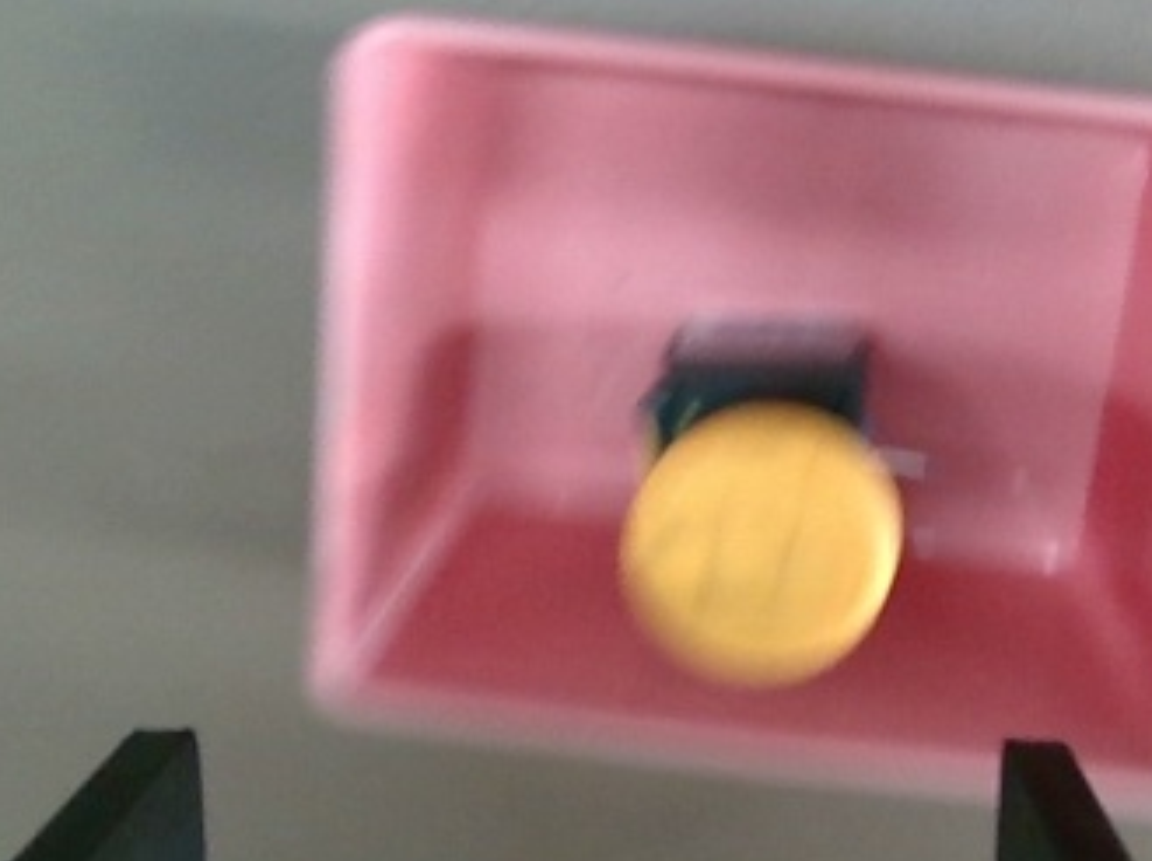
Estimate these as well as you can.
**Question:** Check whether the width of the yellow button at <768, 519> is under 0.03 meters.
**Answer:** No

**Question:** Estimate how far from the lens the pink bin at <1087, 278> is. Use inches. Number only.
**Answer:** 10.4

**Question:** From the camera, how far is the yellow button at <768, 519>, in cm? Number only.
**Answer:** 19.9

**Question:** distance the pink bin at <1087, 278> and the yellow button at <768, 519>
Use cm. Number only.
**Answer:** 9.9

